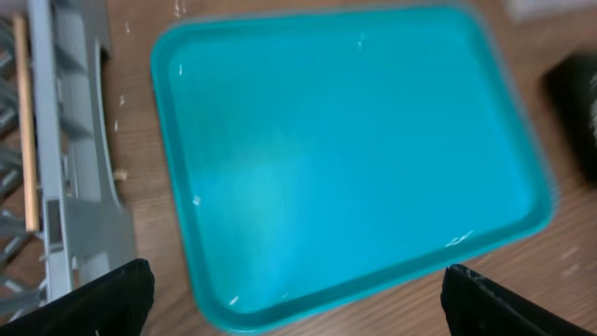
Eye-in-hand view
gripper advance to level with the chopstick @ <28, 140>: 144 mm
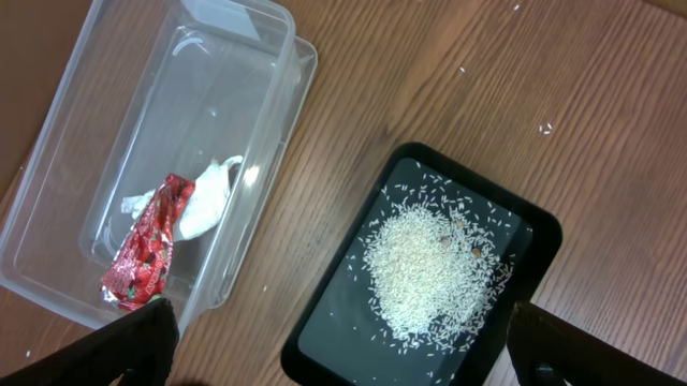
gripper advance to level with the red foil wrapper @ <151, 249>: 209 mm
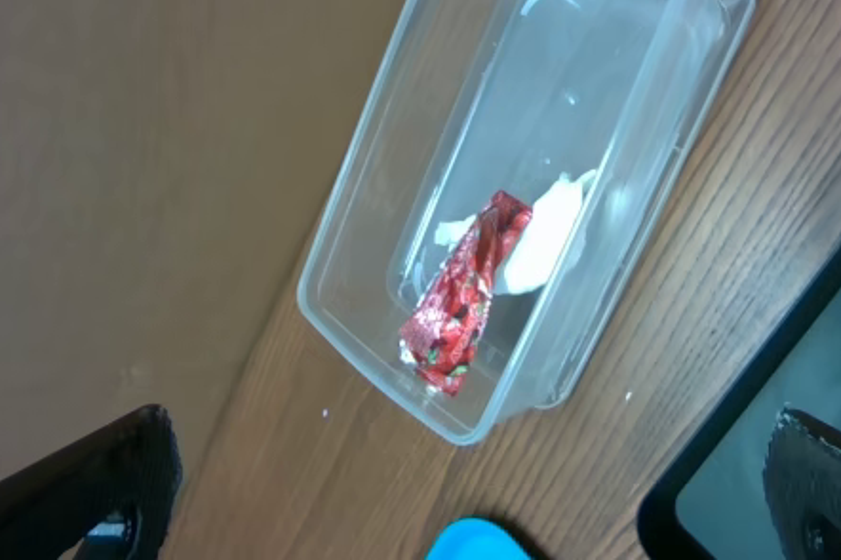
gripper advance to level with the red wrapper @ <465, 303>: 277 mm
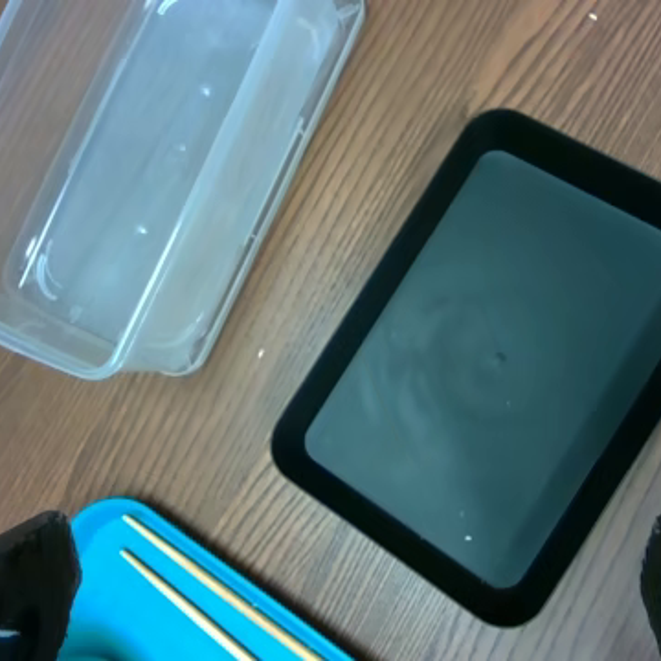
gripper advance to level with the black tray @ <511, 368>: 269 mm
